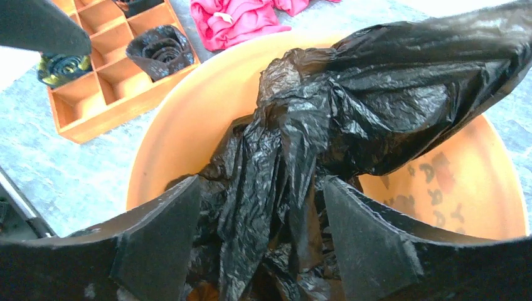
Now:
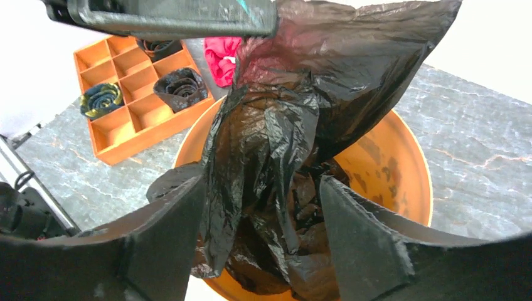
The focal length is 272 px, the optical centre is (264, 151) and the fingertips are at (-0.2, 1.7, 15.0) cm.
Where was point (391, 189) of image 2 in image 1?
[432, 194]
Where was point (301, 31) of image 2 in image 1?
out of view
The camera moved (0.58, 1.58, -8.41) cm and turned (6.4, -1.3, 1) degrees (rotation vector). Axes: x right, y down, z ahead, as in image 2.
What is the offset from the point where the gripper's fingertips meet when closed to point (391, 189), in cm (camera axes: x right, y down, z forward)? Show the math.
In image 1: (432, 194)
Lens distortion: small
With the camera's turn undone = (432, 194) rotated by (-6.4, 1.3, -1) degrees = (446, 224)
Shift in x = 446 - 391 = 55 px
Pixels from centre = 446 - 264 = 182 px
Depth = (focal length × move right - pixels from centre × move ahead) / shift = (272 × 0.58 - 182 × (-8.41)) / 55 = (157.76 - (-1530.62)) / 55 = 1688.38 / 55 = 30.7 cm
Right of the camera = (x - centre x) × depth / focal length = (391 - 264) × 30.7 / 272 = 14.3 cm
Down from the camera = (y - centre y) × depth / focal length = (189 - 151) × 30.7 / 272 = 4.3 cm
From the fingertips = (right, down, depth) - fingertips = (14.3, 4.3, 30.7) - (-0.2, 1.7, 15.0) = (14.5, 2.6, 15.7) cm
Between the fingers? no
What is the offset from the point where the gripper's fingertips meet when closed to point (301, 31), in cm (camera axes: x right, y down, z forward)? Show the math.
In image 1: out of view, so can't triangulate
Estimated depth ≈ 15.4 cm
Right of the camera = (x - centre x) × depth / focal length = (301 - 264) × 15.4 / 272 = 2.1 cm
Down from the camera = (y - centre y) × depth / focal length = (31 - 151) × 15.4 / 272 = -6.8 cm
From the fingertips = (right, down, depth) - fingertips = (2.1, -6.8, 15.4) - (-0.2, 1.7, 15.0) = (2.3, -8.5, 0.4) cm
Between the fingers? no
